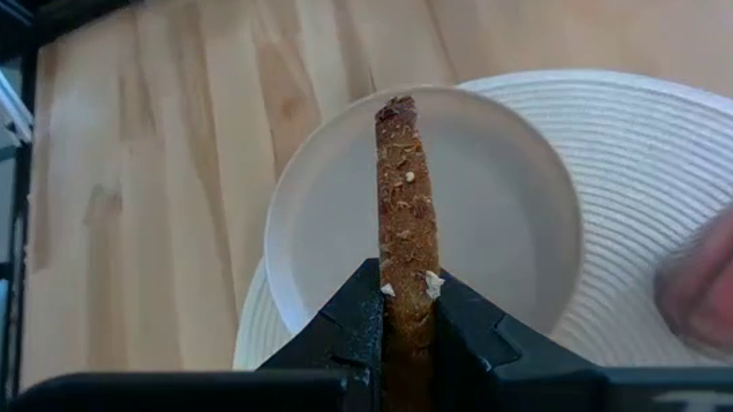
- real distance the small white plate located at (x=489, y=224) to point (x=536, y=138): 5.9 cm
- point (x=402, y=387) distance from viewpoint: 7.9 cm
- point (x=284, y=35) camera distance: 35.6 cm
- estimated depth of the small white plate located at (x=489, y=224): 26.3 cm
